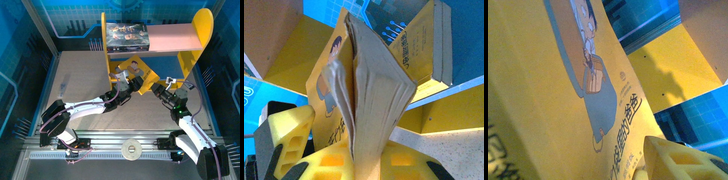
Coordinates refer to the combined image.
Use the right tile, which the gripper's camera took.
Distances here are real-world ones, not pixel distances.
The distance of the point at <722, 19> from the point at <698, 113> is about 41.4cm.
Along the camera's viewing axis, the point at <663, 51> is 40.7cm out.
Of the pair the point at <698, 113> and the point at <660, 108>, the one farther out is the point at <698, 113>.
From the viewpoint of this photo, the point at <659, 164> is 6.7cm away.
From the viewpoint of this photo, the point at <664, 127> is 57.2cm away.
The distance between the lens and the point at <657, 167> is 7.0cm.
